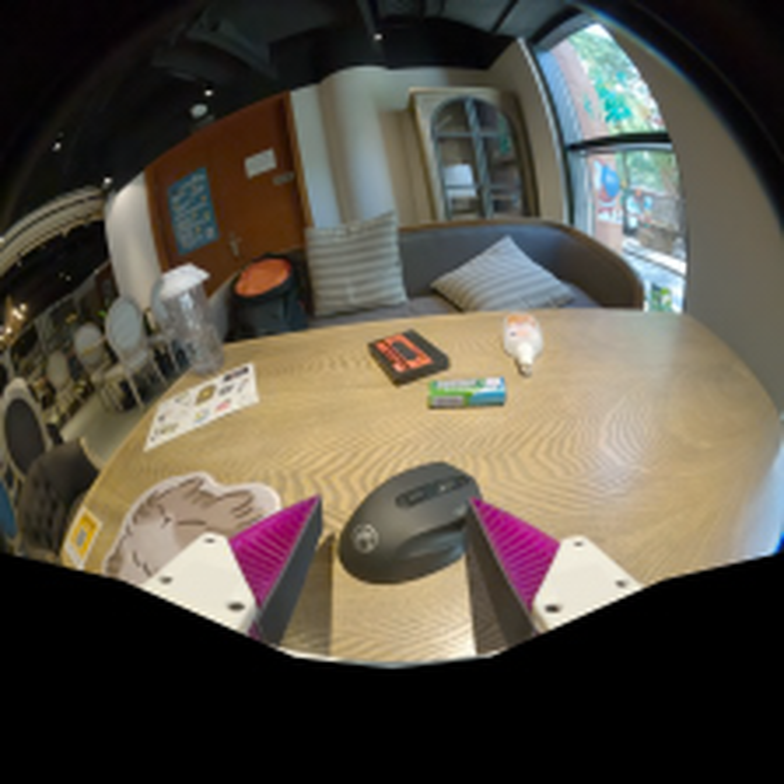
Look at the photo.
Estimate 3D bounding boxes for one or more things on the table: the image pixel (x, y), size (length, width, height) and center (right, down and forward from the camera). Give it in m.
1. black computer mouse: [411, 526], [0.109, 0.067, 0.038], [0.017, 0.097, 0.200] m

